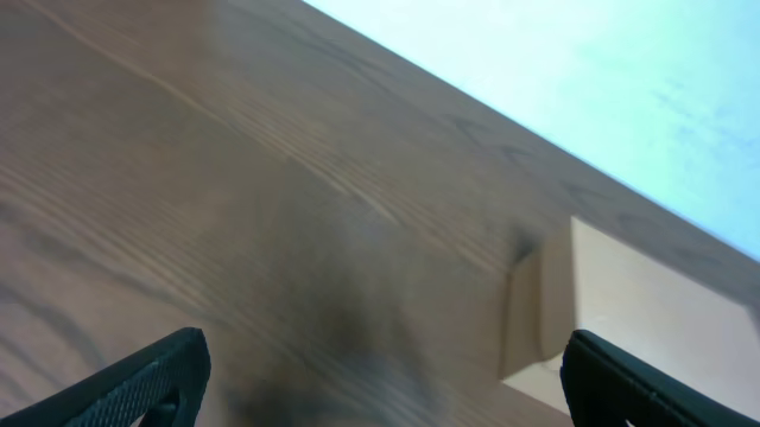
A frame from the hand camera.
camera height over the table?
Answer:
298 mm.
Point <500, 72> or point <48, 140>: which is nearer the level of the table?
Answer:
Point <48, 140>.
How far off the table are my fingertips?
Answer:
209 mm.
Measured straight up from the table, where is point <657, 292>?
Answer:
101 mm.
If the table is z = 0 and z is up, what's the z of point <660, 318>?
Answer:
101 mm.
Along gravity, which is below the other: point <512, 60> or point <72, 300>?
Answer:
Point <72, 300>.
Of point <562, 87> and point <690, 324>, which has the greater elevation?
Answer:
Point <690, 324>.
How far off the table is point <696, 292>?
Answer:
100 mm.
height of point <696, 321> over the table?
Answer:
101 mm.
